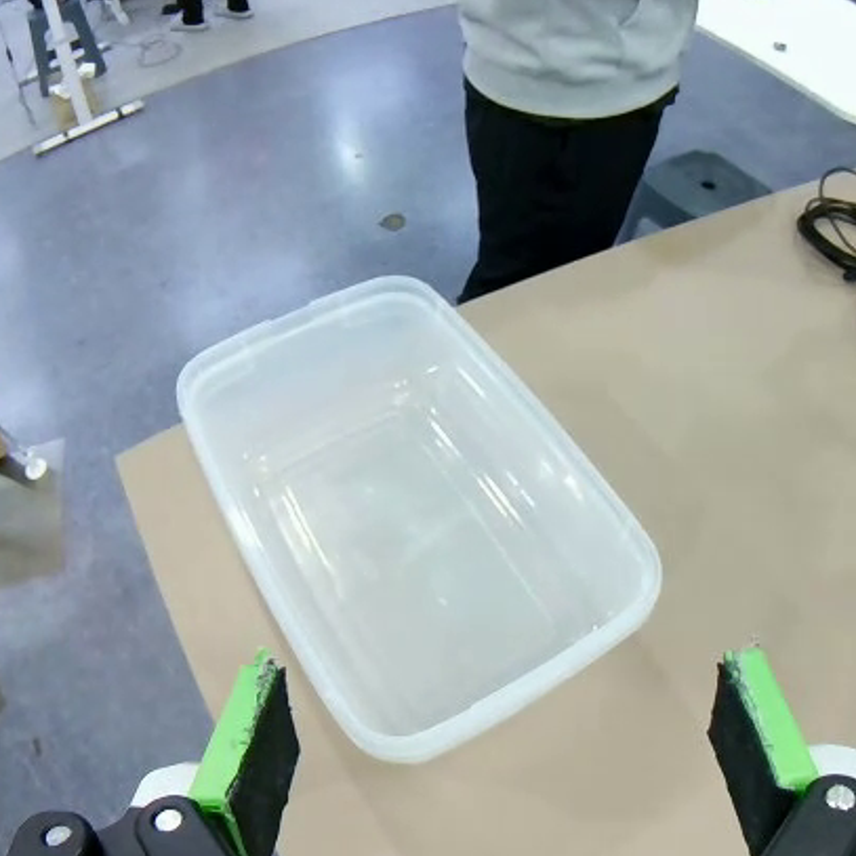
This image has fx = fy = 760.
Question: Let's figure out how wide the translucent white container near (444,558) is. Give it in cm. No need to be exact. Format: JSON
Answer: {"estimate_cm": 21}

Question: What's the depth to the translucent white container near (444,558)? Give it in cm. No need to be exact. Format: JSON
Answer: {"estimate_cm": 56}

